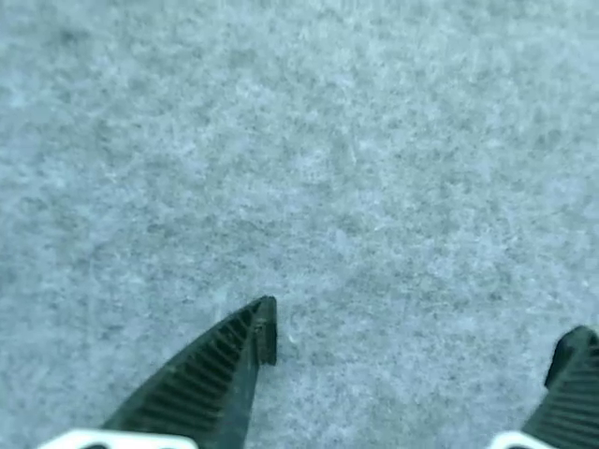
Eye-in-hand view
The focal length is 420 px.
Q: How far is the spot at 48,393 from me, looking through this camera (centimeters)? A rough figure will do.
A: 11 centimeters
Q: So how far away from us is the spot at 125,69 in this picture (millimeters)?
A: 116 millimeters
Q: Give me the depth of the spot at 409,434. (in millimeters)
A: 125 millimeters
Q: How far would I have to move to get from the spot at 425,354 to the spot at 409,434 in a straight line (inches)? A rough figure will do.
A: 1 inch
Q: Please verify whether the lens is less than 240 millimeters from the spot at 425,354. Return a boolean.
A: true
